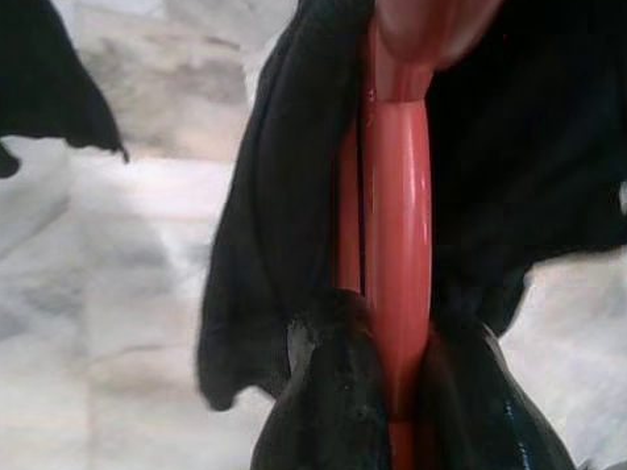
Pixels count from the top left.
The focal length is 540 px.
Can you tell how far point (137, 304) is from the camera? roughly 31.7 in
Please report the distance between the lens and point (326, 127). roughly 4.4 in
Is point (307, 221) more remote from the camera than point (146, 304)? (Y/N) N
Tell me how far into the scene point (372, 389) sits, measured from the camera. roughly 2.7 in
